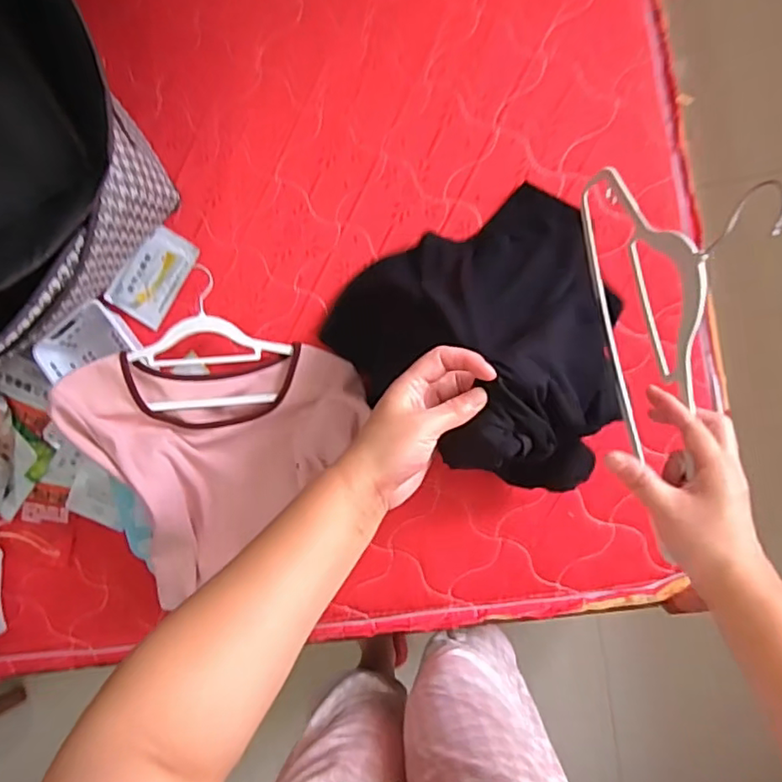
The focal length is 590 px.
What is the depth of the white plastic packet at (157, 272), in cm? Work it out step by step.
Edge pixels: (179, 234), (128, 315)
Real size ≈ 14.1 cm
Apparent size = √((179 - 128)² + (315 - 234)²) = 96 px
Distance from the camera = focal length · real size / apparent size = 590 · 14.1 / 96 = 86.7 cm
